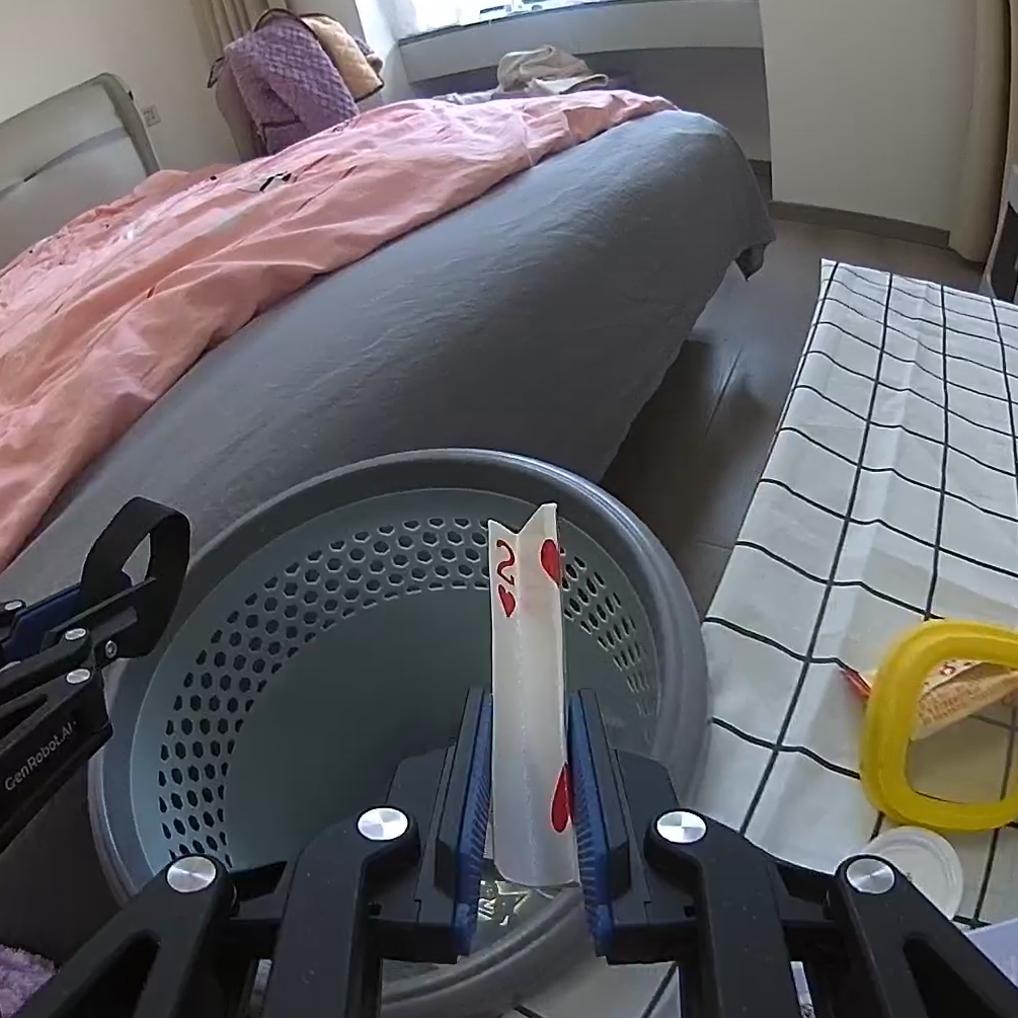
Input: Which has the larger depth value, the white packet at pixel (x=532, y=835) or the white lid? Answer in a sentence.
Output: In terms of distance to the camera, between the white packet at pixel (x=532, y=835) and the white lid the larger belongs to the white lid.
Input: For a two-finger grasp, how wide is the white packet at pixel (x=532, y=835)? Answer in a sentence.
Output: The white packet at pixel (x=532, y=835) has a width of 14 mm.
